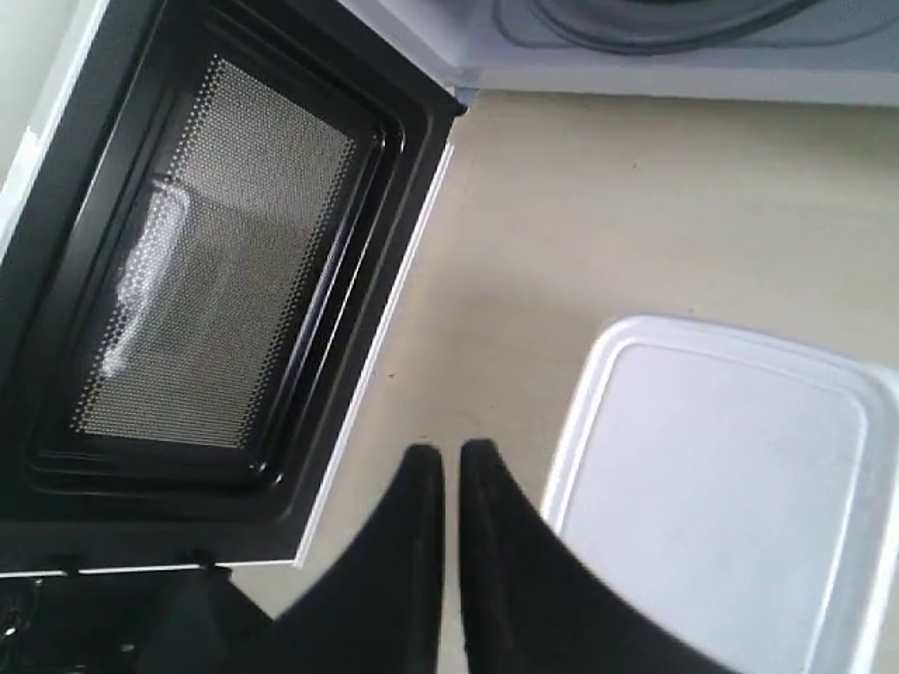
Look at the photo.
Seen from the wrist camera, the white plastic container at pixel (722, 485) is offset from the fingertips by 11.6 cm right.
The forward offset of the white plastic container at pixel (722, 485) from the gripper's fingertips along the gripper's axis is 14.1 cm.
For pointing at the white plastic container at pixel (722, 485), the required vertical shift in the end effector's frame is down.
